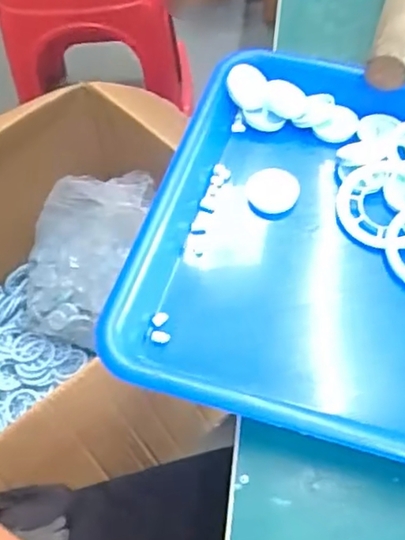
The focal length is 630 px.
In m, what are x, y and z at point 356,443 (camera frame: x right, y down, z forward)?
(0.071, 0.080, 0.291)

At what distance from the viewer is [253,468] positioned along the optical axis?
310 mm

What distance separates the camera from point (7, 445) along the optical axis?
0.682 meters

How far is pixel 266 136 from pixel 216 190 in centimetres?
5.6

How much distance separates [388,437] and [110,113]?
0.695 meters

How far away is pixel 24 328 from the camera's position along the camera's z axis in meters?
1.047

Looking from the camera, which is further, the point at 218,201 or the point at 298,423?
the point at 218,201

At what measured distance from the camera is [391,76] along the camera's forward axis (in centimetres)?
38.7

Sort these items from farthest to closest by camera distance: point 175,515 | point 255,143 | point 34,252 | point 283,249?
1. point 34,252
2. point 175,515
3. point 255,143
4. point 283,249

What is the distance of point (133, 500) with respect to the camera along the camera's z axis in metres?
0.525

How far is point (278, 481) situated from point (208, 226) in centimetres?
15.7

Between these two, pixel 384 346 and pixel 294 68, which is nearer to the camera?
pixel 384 346

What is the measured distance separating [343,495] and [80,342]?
75.9cm

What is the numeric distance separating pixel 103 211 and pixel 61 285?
21.7 cm

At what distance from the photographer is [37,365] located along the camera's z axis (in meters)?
1.023

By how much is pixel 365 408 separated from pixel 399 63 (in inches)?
8.16

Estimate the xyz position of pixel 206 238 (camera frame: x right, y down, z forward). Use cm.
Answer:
(0.2, -1.9, 38.3)

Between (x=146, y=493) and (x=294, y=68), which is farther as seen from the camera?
(x=146, y=493)

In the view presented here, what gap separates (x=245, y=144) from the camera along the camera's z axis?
41.9 cm

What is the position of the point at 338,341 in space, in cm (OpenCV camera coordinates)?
(7.5, 3.9, 34.7)

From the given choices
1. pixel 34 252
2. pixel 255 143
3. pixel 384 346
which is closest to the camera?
pixel 384 346

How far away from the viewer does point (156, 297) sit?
1.171 feet

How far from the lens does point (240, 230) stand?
1.262 ft
